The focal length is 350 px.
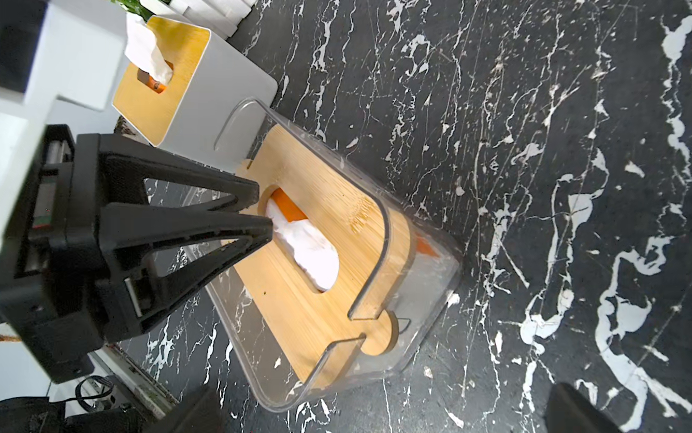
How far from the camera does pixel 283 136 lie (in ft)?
0.92

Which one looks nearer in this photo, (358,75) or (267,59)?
(358,75)

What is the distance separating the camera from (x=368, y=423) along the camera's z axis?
0.27m

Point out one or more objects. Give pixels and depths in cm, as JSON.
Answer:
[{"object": "tissue box", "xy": [299, 312], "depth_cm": 23.0}, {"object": "tissue paper", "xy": [312, 253], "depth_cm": 23.1}]

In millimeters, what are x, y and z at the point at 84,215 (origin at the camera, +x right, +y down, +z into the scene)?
(-115, -1, 169)

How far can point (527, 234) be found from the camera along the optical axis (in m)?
0.22

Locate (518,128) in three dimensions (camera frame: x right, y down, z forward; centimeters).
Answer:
(12.6, -6.0, 23.7)

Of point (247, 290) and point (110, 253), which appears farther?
point (247, 290)

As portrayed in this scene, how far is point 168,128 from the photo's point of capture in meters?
0.38

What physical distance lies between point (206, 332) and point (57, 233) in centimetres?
28.7

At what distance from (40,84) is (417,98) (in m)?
0.24

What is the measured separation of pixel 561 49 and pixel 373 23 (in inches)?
7.76

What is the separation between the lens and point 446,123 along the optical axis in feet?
0.91

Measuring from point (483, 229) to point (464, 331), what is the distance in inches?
2.62

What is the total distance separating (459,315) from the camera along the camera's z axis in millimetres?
238

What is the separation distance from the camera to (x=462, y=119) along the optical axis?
0.27 metres

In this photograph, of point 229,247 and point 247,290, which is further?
point 247,290

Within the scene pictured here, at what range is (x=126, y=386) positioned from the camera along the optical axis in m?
0.50
